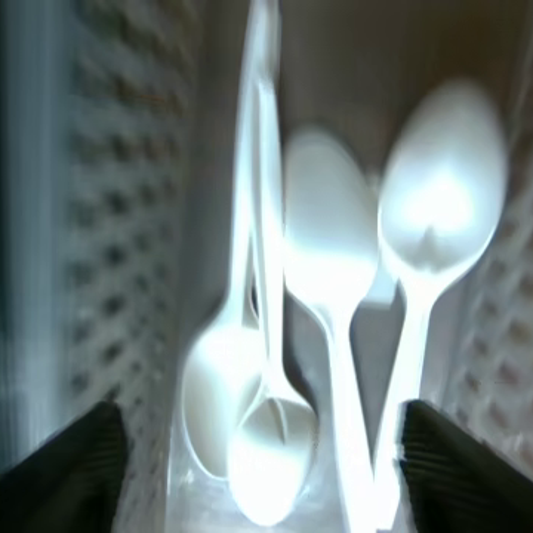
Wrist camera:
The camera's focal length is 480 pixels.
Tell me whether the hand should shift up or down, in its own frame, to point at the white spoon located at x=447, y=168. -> up
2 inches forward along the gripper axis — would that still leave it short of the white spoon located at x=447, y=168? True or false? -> true
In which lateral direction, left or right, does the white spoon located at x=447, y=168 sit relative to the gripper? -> right
